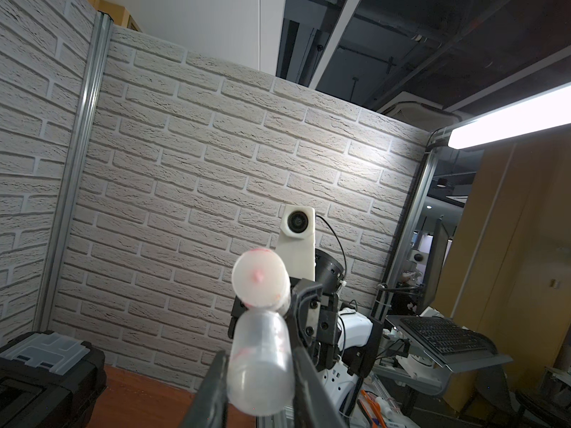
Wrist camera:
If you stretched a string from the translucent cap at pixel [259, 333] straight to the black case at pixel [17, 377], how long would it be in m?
0.603 m
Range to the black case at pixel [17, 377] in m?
0.377 m
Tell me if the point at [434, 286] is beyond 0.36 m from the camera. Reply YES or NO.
YES
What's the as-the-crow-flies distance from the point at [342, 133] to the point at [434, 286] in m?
0.474 m
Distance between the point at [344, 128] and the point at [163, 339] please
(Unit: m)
0.814 m
